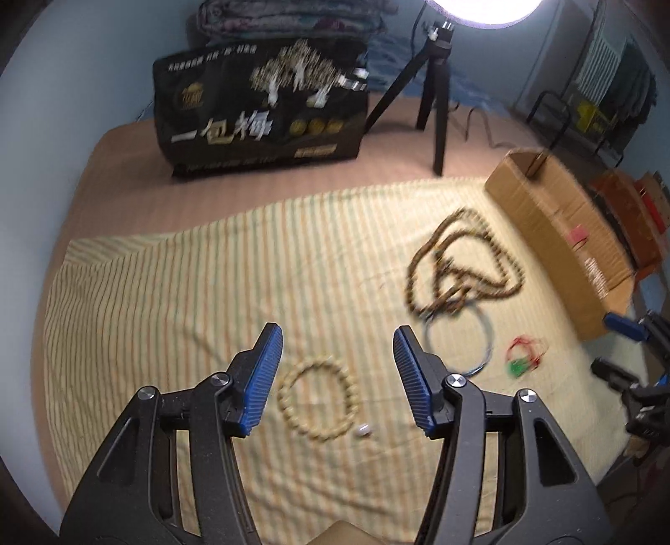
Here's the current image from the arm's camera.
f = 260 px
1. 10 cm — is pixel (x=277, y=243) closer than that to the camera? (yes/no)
no
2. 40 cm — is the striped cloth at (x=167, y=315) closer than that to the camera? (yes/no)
yes
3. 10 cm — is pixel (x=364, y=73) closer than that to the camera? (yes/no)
no
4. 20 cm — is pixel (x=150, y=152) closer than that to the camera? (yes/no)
no
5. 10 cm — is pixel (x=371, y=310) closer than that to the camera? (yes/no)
no
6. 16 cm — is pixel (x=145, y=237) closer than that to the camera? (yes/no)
no
